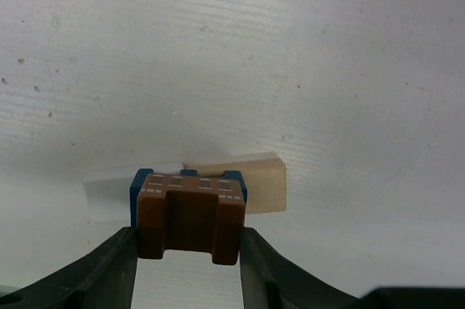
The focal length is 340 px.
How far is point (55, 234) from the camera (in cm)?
23.6
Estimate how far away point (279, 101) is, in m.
0.207
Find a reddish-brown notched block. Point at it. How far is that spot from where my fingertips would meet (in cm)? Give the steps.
Where the fingertips would meet: at (184, 250), depth ≈ 14.8 cm
Reddish-brown notched block: at (189, 213), depth ≈ 14.9 cm
Forward = object depth - fingertip depth = 14.9 - 14.8 = 0.1 cm
Right of the fingertips ≈ 0.2 cm
Down from the fingertips ≈ -1.6 cm
Total distance = √(forward² + right² + down²) = √(0.1² + 0.2² + (-1.6)²) = 1.6 cm
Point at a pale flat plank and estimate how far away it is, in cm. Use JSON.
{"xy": [259, 184], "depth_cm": 21.3}
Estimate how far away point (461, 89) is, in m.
0.207
